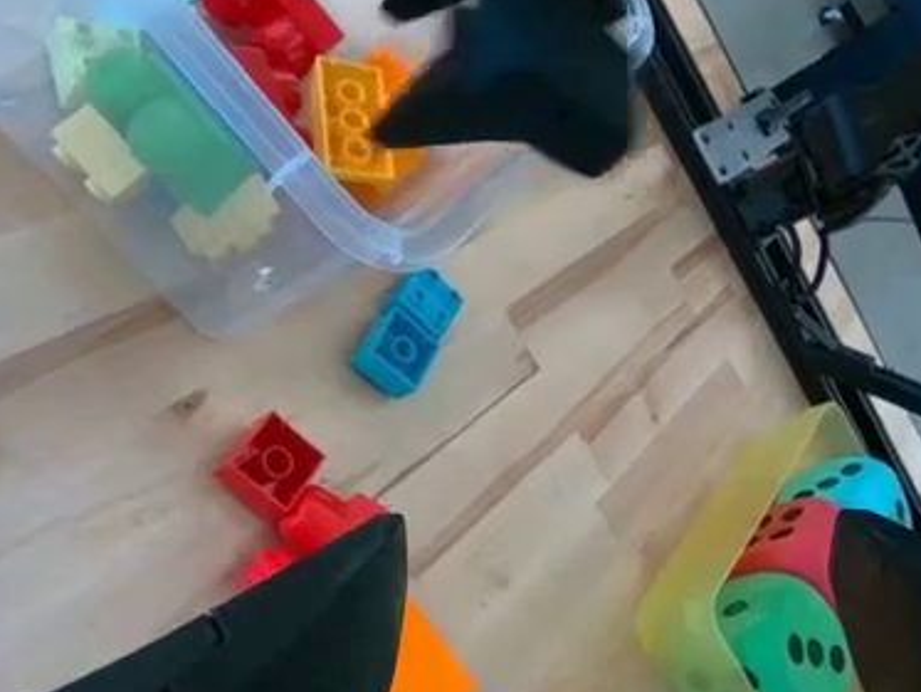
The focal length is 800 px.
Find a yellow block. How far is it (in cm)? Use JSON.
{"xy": [90, 147], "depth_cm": 28.3}
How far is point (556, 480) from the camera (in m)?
0.480
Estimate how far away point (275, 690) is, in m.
0.067
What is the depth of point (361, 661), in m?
0.087
